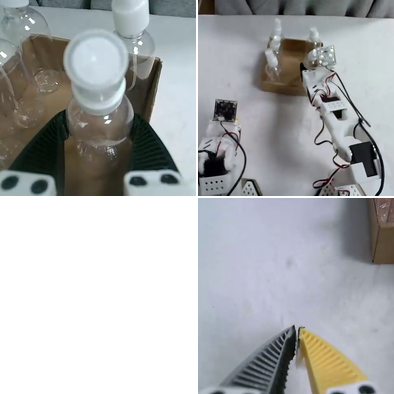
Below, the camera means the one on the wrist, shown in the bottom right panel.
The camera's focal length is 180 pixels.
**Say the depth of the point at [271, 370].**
9.2 cm or so.

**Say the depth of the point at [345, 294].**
20.8 cm or so.

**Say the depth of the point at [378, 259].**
20.5 cm or so.

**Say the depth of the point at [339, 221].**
25.6 cm or so.

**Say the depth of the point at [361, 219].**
25.0 cm or so.

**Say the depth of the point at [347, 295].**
20.7 cm or so.

